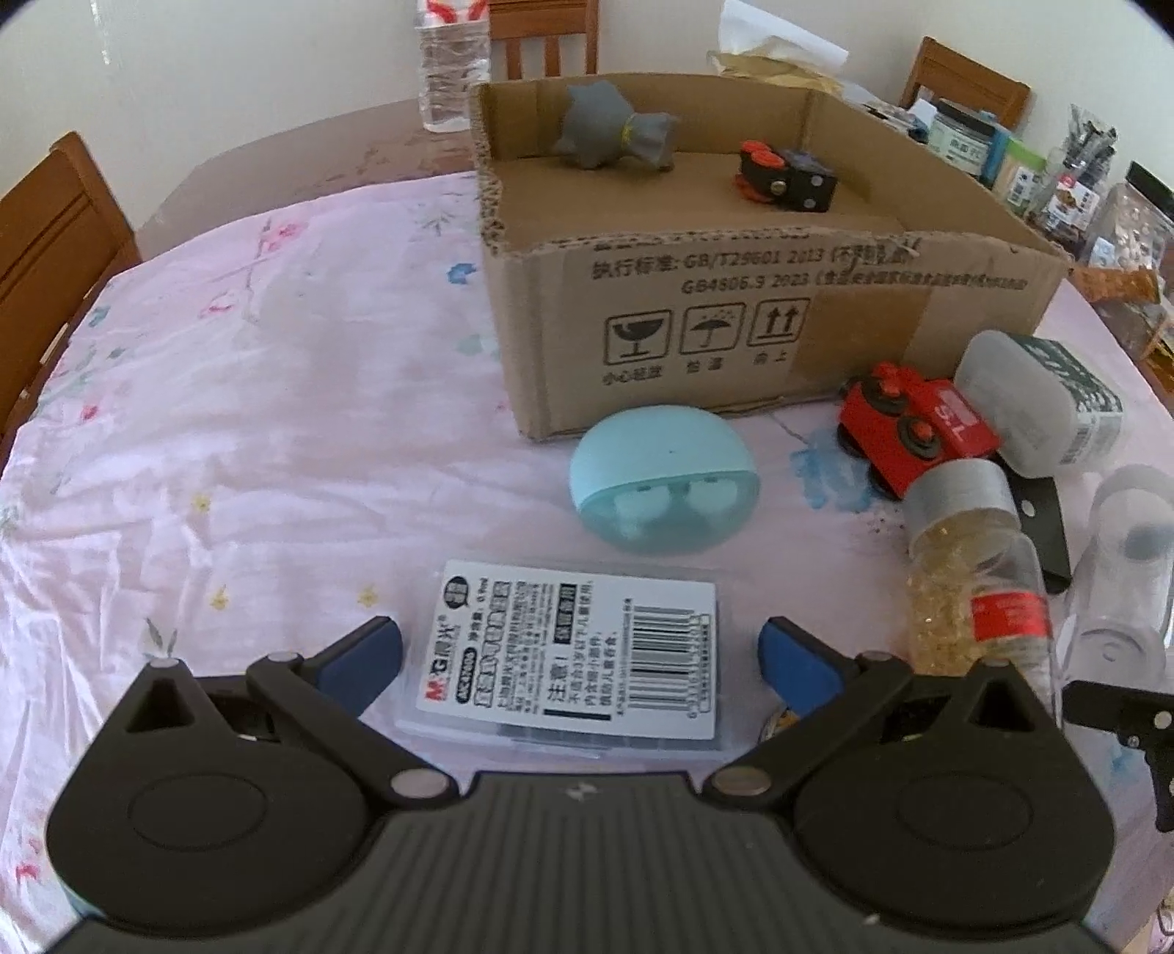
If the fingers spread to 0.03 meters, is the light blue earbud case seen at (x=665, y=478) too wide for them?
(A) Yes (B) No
(A)
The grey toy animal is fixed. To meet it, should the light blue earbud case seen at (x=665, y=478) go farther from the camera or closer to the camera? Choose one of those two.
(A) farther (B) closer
(A)
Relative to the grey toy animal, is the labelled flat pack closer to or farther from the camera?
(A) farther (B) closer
(B)
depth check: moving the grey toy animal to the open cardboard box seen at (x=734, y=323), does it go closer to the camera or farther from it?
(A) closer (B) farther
(A)
